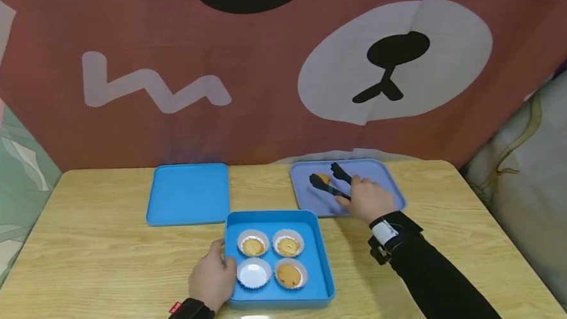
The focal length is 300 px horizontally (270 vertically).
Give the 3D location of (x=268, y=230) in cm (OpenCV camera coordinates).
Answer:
(-3.2, 16.3, 62.9)

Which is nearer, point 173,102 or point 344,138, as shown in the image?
point 173,102

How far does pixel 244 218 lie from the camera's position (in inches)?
24.42

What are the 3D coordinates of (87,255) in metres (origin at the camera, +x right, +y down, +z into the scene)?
(-0.390, 0.217, 0.557)

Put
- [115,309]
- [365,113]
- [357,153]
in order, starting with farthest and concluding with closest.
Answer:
1. [357,153]
2. [365,113]
3. [115,309]

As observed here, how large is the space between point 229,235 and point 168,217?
0.148 metres

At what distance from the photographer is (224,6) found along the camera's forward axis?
1.364 feet

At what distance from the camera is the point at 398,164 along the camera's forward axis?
839 millimetres

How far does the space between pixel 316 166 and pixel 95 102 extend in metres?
0.526

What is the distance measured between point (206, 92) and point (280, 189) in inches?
12.54

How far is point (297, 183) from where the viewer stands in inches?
29.15

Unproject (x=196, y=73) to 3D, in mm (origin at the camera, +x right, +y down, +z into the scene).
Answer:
(-154, -171, 514)

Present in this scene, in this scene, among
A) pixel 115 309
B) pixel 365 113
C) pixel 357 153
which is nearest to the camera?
pixel 115 309

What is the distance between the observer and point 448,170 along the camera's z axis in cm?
83.0

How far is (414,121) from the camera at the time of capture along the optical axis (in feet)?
2.355

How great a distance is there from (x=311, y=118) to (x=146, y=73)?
346 millimetres

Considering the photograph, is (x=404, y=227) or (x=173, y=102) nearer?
(x=404, y=227)

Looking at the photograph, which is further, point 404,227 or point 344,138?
point 344,138

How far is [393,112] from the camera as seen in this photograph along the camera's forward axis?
68.5 cm

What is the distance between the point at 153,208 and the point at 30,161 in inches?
11.45

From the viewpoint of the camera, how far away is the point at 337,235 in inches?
25.88

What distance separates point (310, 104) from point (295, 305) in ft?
1.364

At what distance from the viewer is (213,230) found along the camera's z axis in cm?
63.2
